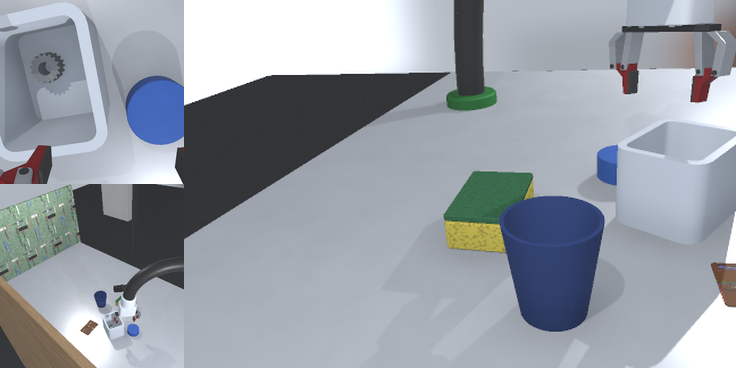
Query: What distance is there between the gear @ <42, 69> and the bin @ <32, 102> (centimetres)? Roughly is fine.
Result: 4
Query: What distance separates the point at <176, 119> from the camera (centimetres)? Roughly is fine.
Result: 20
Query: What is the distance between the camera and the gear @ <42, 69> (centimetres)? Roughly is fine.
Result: 21
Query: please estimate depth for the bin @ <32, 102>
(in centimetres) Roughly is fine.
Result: 23
